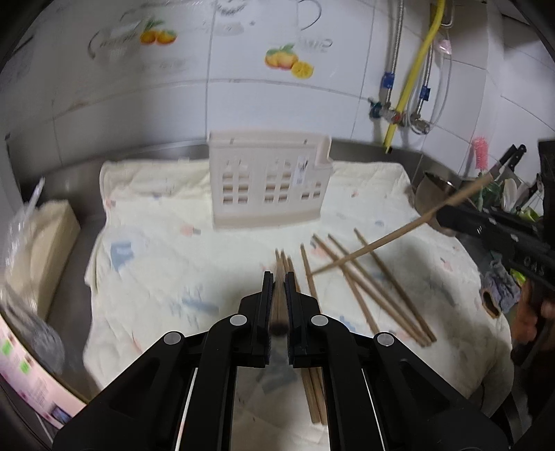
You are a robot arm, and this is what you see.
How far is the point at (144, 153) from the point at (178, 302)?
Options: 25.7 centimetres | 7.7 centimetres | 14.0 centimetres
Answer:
25.7 centimetres
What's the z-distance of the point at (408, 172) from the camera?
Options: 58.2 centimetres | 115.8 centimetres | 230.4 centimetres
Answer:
58.2 centimetres
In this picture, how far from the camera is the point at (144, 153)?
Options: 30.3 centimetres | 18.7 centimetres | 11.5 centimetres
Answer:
30.3 centimetres
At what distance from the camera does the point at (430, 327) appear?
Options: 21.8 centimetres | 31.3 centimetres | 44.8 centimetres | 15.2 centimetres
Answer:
21.8 centimetres
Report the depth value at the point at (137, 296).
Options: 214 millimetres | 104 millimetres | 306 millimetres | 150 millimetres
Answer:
214 millimetres
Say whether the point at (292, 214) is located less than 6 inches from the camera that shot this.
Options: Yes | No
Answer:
No
